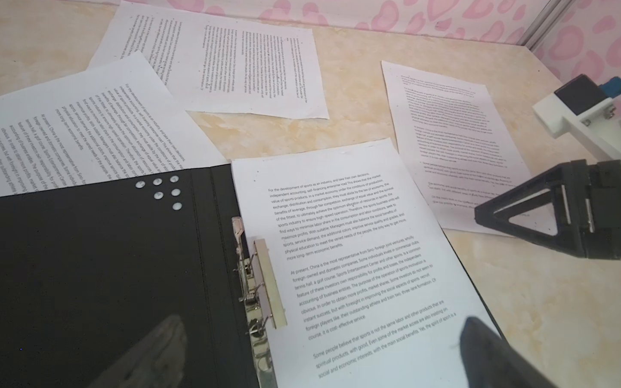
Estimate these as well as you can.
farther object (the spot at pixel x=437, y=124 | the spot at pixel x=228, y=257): The spot at pixel x=437, y=124.
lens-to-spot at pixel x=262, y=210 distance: 294 millimetres.
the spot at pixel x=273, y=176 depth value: 318 millimetres.
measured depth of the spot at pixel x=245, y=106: 365 millimetres.
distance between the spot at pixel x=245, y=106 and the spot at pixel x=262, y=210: 144 millimetres.
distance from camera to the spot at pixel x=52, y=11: 384 millimetres.
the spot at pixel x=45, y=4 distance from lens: 388 millimetres.
